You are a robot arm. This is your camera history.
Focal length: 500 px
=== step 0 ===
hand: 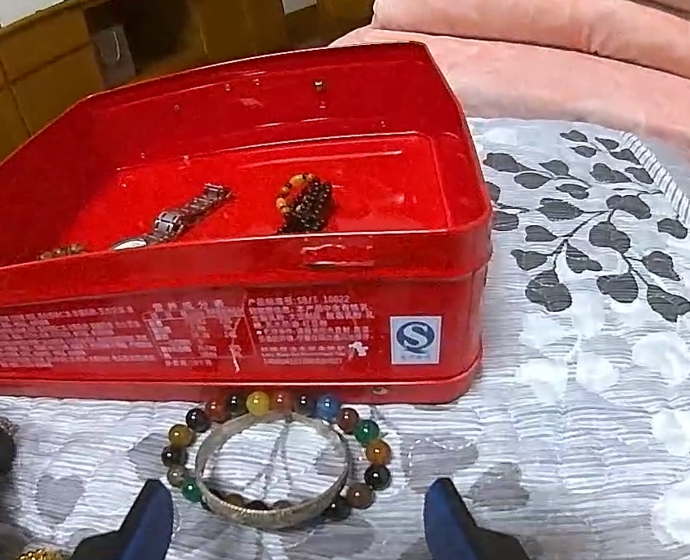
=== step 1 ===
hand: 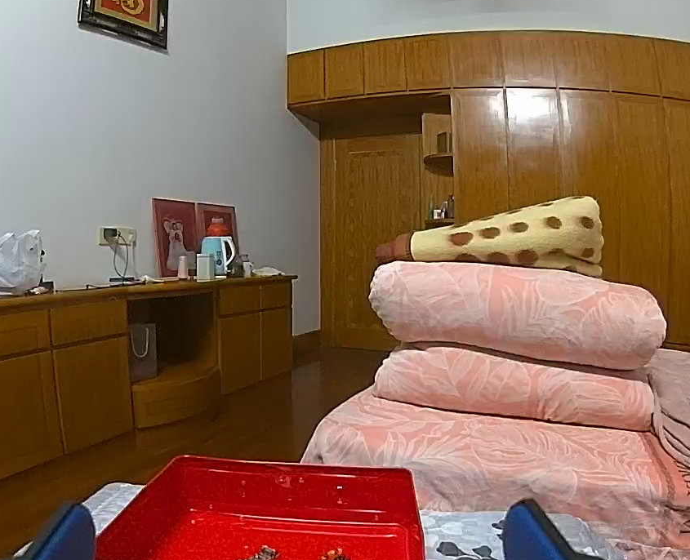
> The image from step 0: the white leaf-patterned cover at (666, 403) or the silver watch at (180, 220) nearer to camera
The white leaf-patterned cover
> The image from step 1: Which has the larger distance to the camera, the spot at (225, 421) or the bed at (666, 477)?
The spot at (225, 421)
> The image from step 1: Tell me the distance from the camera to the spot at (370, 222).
About 165.0 inches
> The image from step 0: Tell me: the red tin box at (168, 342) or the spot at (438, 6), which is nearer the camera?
The red tin box at (168, 342)
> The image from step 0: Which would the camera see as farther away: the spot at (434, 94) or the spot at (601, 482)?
The spot at (434, 94)
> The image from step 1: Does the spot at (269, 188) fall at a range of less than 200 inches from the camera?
Yes
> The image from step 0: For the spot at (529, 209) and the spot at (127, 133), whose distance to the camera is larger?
The spot at (127, 133)
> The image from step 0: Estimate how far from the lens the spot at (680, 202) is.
About 10.1 inches
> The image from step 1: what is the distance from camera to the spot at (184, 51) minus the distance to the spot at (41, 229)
About 33.0 inches
